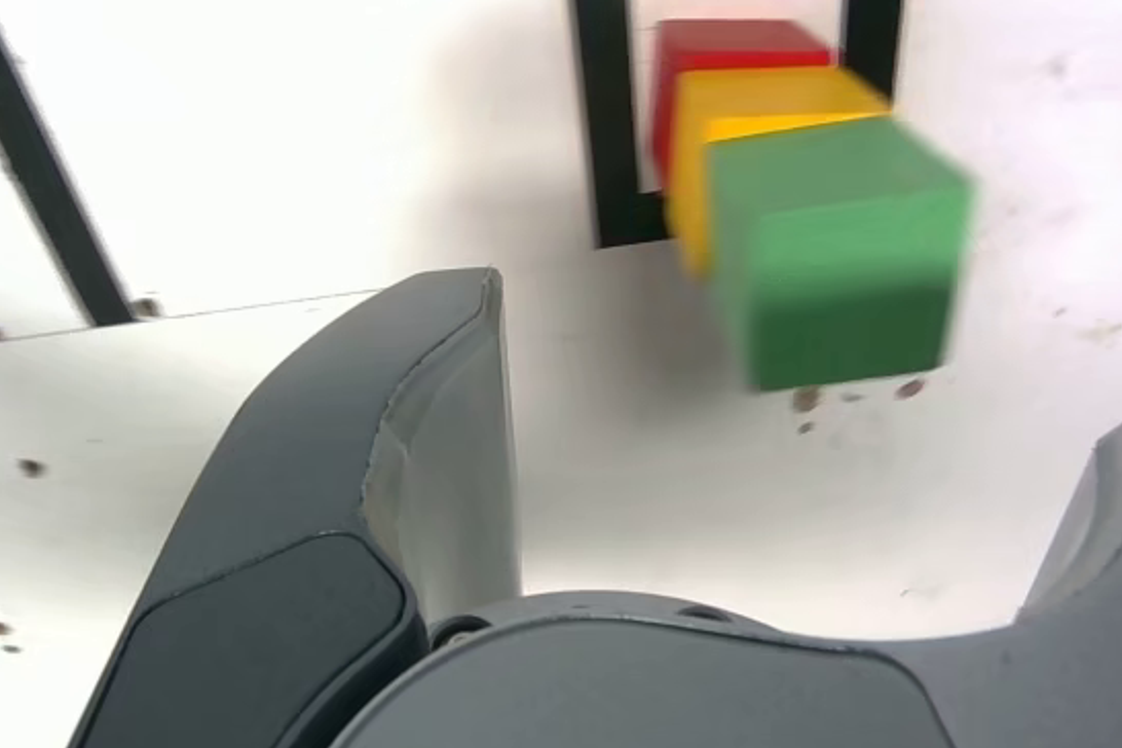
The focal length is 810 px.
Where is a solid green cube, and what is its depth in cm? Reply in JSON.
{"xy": [841, 216], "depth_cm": 14.2}
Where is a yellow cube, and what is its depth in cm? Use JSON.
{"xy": [718, 103], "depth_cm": 18.5}
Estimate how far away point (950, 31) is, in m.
0.24
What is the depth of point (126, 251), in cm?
28.1
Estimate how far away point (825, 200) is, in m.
0.14
